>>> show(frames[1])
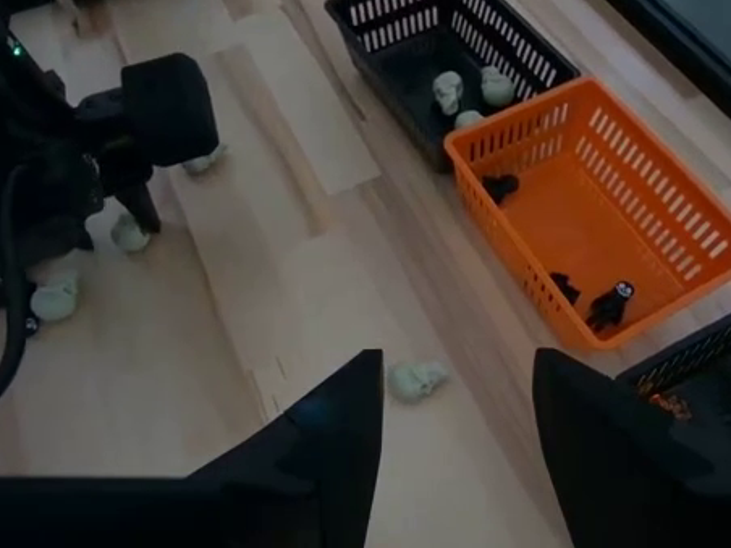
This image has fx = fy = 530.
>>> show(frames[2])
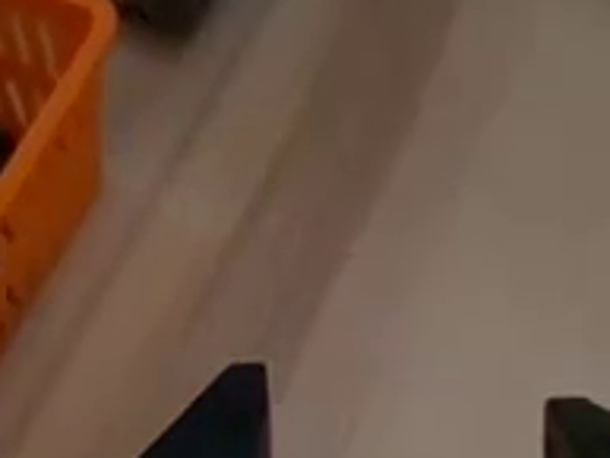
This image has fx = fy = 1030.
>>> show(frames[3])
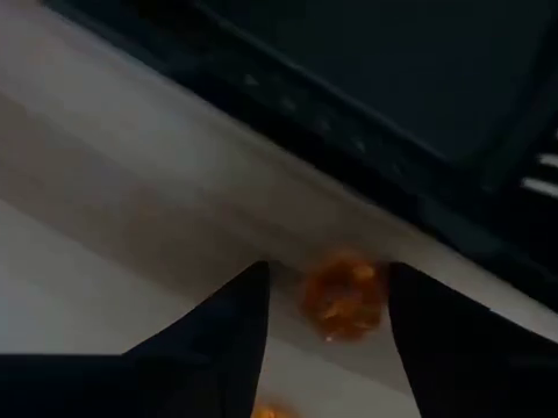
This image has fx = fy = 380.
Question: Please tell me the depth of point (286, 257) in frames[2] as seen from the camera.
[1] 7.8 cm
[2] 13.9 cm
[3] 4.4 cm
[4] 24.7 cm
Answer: [4] 24.7 cm

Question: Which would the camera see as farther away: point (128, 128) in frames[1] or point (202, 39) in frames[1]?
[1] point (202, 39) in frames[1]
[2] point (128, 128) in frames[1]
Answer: [1] point (202, 39) in frames[1]

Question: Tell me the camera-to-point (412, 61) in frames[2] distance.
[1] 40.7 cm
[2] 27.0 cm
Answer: [2] 27.0 cm

